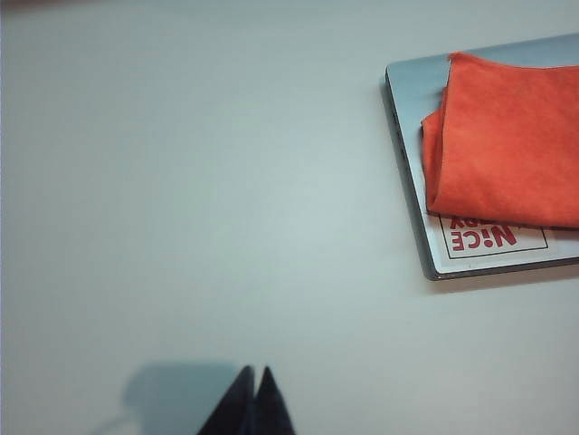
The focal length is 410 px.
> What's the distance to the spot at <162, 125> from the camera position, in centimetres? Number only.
45.8
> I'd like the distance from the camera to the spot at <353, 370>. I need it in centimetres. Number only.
32.4
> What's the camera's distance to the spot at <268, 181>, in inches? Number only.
16.1
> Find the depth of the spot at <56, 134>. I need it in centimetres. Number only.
47.1
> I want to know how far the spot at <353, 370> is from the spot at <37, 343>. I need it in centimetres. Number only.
27.8
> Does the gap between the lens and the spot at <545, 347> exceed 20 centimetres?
Yes
